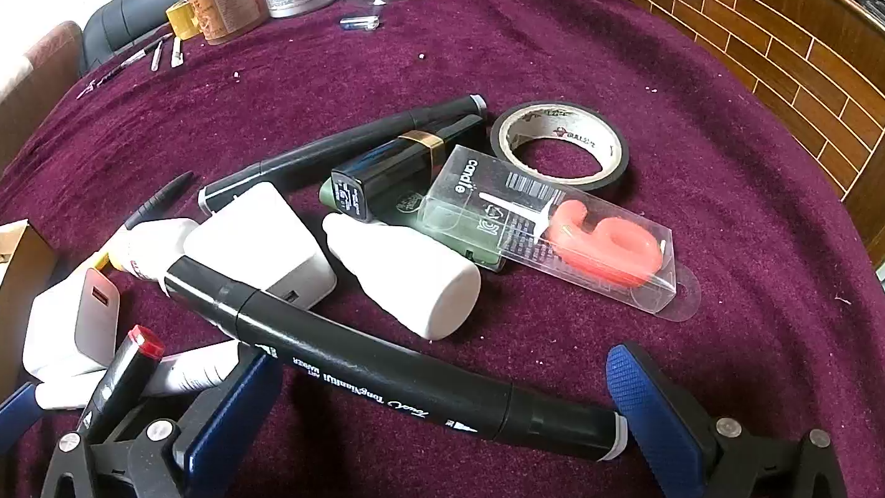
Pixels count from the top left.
Question: With a depth crop keeping only points farther than some threshold, which of the white bottle at <413, 275> or the tape roll could be kept while the other is removed?
Answer: the tape roll

Question: If the photo were rotated 90 degrees clockwise, which would be further right: the white bottle at <413, 275> or the tape roll?
Answer: the tape roll

Question: Consider two statements: the tape roll is to the right of the white bottle at <413, 275>, and the tape roll is to the left of the white bottle at <413, 275>. Which statement holds, the second claim or the first claim?
Answer: the first claim

Question: If the camera were focused on the tape roll, would switching to the white bottle at <413, 275> mean focusing farther away?
Answer: no

Question: After a horizontal flip of the picture, would the tape roll sit further to the left or right than the white bottle at <413, 275>?
Answer: left

